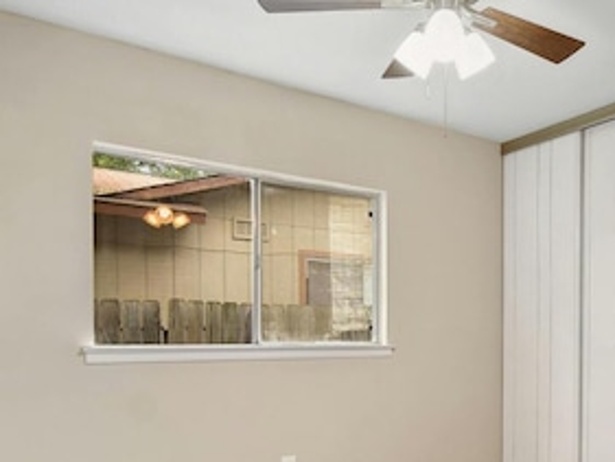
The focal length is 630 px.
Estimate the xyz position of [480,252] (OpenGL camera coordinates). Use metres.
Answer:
(1.08, -0.14, -3.81)

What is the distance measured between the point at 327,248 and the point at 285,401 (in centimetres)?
85

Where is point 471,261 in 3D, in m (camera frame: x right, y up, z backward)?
(1.01, -0.19, -3.77)

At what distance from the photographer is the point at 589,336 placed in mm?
3247

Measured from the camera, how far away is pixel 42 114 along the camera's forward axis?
2804mm

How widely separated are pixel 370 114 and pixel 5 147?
1.73m

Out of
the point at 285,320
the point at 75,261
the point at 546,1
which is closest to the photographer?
the point at 546,1

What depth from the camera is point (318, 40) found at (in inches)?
110

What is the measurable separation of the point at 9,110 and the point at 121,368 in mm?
1080

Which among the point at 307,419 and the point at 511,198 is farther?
the point at 511,198

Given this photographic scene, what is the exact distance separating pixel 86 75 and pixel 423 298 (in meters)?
1.95

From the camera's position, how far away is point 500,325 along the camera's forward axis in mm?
3825

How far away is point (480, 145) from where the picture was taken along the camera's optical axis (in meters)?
3.92

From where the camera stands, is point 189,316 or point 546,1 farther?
point 189,316

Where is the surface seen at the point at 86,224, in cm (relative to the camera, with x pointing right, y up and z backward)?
(-87, 0, -280)

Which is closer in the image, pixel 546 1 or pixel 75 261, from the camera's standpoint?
pixel 546 1

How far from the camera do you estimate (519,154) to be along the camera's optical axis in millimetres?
3859

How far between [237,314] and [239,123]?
904mm

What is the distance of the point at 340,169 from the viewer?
342 cm

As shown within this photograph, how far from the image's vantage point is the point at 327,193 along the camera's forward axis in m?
3.49

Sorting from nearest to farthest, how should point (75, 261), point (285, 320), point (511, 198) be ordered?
point (75, 261)
point (285, 320)
point (511, 198)

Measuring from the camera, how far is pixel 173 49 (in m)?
3.01

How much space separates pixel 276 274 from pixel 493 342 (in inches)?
58.3
